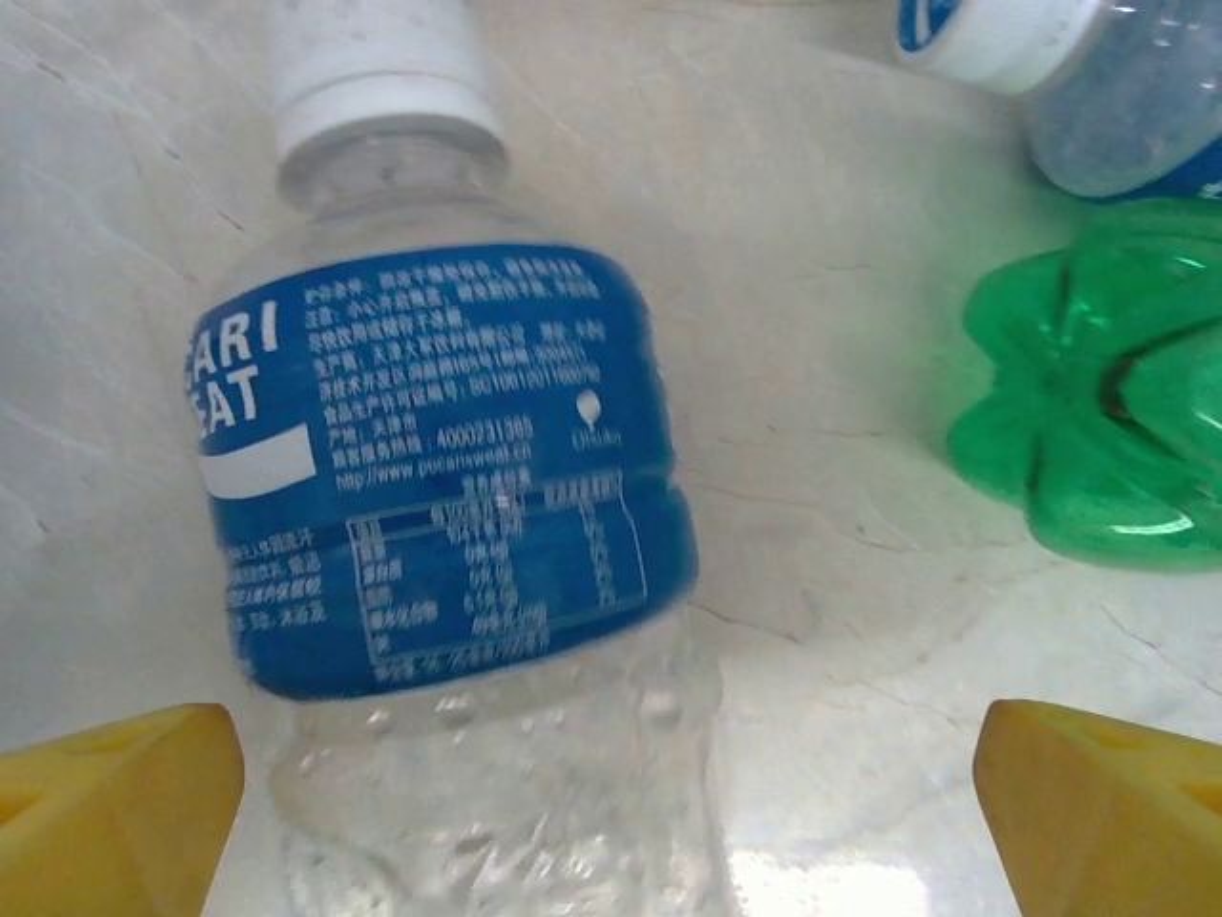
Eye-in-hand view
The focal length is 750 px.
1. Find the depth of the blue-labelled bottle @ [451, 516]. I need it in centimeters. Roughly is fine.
8 cm
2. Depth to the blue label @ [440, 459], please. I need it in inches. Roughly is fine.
3 in
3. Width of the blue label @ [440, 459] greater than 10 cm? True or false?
false
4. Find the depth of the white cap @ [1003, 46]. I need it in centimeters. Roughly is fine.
12 cm
